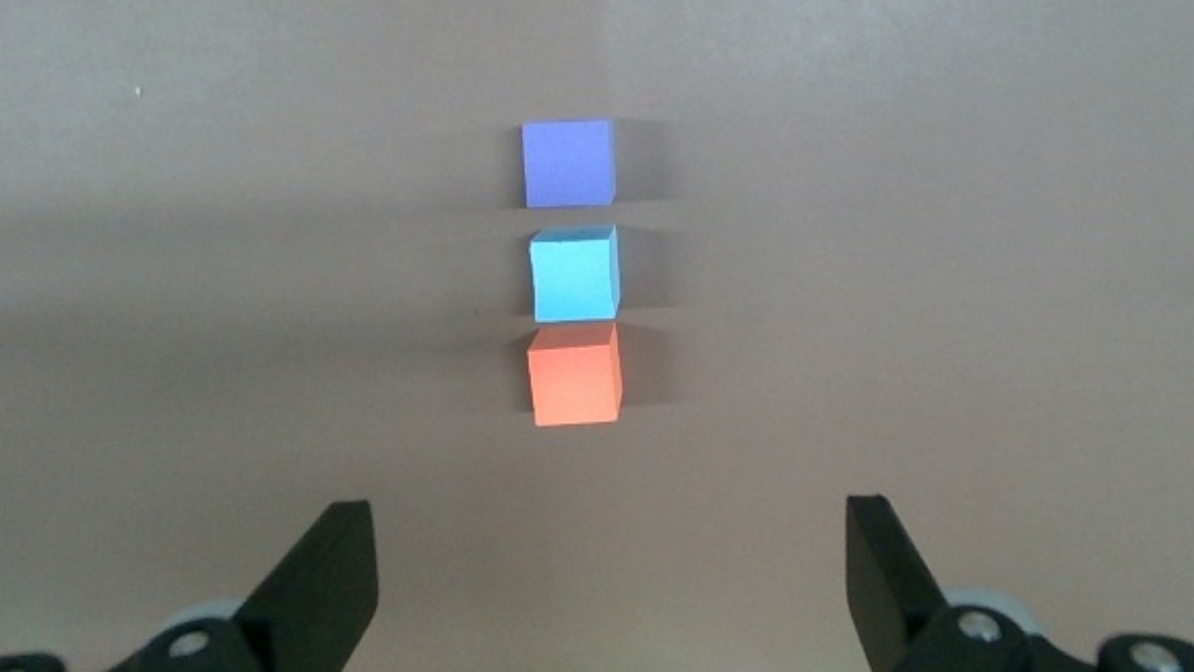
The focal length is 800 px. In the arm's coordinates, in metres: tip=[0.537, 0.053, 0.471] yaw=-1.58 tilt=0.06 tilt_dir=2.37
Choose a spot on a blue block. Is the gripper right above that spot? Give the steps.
Blue block: pixel (573, 259)
Where the gripper would land: (669, 199)
Offset right in the image ≈ -0.069 m
Offset up in the image ≈ -0.035 m
Image right, in the arm's axes = (cos(yaw), sin(yaw)) = (cos(-1.58), sin(-1.58)) = (-0.009, -1.000)
Image up, in the arm's axes = (-sin(yaw), cos(yaw)) = (1.000, -0.009)
Move = offset right * image right + offset up * image up = -0.069 * (-0.009, -1.000) + (-0.035) * (1.000, -0.009) = (-0.034, 0.069) m
Target = tip + move = (0.537, 0.053) + (-0.034, 0.069) = (0.503, 0.122) m
Distance to move = sqrt((-0.034)^2 + 0.069^2) = 0.077 m
Lined up (within 0.02 m)? 0.077 >= 0.02, so no
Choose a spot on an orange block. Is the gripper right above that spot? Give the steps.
Orange block: pixel (573, 360)
Where the gripper would land: (669, 199)
Offset right in the image ≈ -0.072 m
Offset up in the image ≈ -0.112 m
Image right, in the arm's axes = (cos(yaw), sin(yaw)) = (cos(-1.58), sin(-1.58)) = (-0.009, -1.000)
Image up, in the arm's axes = (-sin(yaw), cos(yaw)) = (1.000, -0.009)
Move = offset right * image right + offset up * image up = -0.072 * (-0.009, -1.000) + (-0.112) * (1.000, -0.009) = (-0.111, 0.073) m
Target = tip + move = (0.537, 0.053) + (-0.111, 0.073) = (0.426, 0.126) m
Distance to move = sqrt((-0.111)^2 + 0.073^2) = 0.133 m
Lined up (within 0.02 m)? 0.133 >= 0.02, so no
